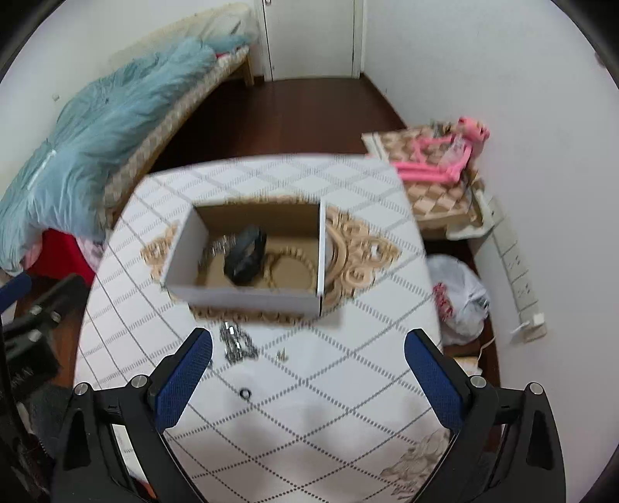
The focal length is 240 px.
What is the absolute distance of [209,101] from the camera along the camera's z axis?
1658mm

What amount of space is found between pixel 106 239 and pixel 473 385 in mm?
674

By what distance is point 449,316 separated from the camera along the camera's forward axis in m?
0.537

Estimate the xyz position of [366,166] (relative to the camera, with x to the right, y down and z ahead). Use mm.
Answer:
(110, -181, 410)

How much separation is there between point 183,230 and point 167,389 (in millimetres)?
247

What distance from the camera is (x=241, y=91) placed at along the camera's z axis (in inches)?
67.54

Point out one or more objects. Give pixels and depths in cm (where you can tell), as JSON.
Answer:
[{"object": "power strip", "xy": [517, 271]}, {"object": "plastic bag", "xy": [460, 302], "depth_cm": 53.7}, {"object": "small stud", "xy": [281, 355], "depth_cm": 25.9}, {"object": "black ring", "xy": [245, 394]}, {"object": "wooden bead bracelet", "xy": [289, 267]}, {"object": "silver chain", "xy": [218, 247]}]

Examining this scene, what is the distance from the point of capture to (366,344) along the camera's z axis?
260mm

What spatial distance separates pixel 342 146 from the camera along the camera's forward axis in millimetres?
1166

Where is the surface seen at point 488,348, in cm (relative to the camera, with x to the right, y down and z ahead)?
(58.6, 27.4, 57.1)

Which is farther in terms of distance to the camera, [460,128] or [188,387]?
[460,128]

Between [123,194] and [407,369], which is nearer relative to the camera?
[407,369]

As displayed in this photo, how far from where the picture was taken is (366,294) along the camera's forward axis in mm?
291

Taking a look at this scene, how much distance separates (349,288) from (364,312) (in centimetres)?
3.6

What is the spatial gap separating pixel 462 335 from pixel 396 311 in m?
0.491

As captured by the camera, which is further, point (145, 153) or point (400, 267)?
point (145, 153)

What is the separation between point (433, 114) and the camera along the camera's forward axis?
32.13 inches

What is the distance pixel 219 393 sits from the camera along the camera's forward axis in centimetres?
23.6
